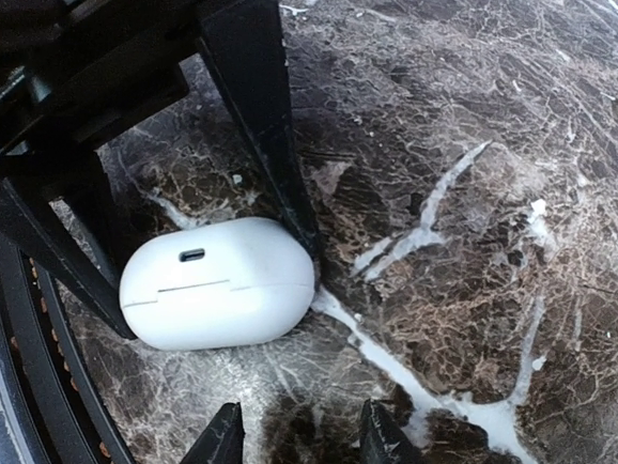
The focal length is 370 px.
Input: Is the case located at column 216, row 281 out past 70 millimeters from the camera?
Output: Yes
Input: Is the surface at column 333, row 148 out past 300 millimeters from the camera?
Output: No
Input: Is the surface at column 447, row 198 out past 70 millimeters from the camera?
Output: Yes
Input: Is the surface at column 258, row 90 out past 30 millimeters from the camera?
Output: Yes
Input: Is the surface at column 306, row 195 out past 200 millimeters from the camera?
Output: No
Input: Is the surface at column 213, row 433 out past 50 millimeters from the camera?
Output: Yes
